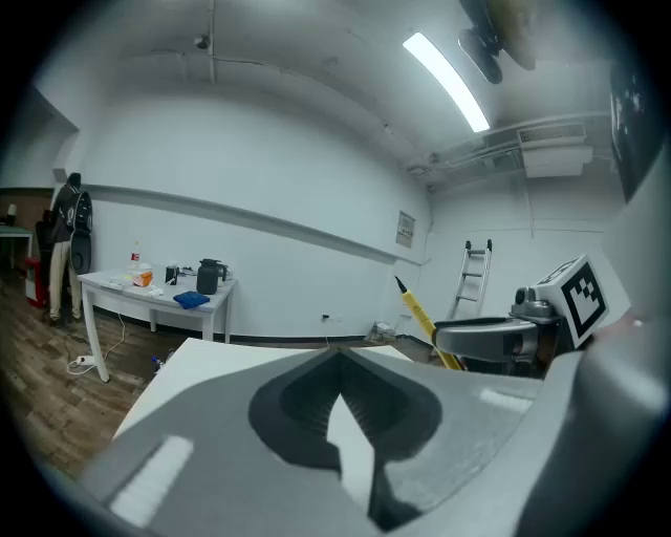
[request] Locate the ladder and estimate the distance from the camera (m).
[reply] (475, 276), 1.83 meters
